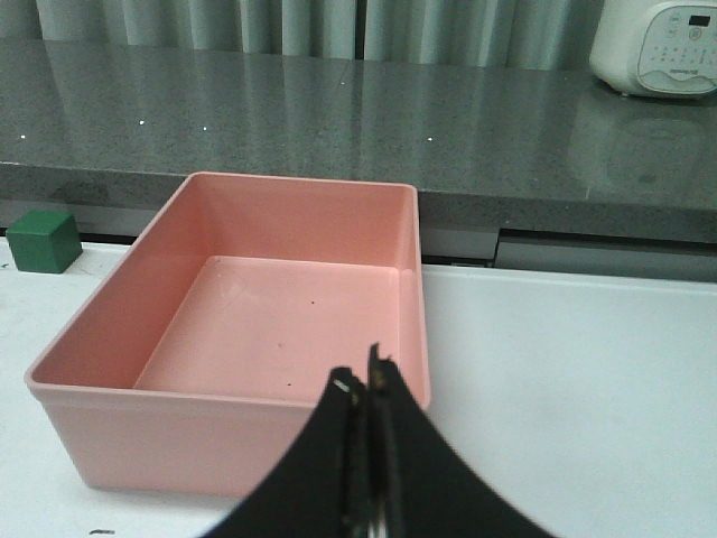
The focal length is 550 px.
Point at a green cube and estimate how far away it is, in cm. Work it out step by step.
Location: (43, 240)
Edge pixels: (43, 211), (43, 271)
Span in pixels = 271 - 211 = 60 px
True span ≈ 6.6 cm
Distance = focal length · true span / span in pixels = 550 · 6.6 / 60 = 60.5 cm
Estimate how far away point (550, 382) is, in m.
0.482
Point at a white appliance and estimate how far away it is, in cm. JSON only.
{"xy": [653, 45], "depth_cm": 84.8}
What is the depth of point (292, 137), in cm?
71.7
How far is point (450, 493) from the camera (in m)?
0.069
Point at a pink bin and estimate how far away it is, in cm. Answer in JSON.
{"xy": [185, 376], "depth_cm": 46.8}
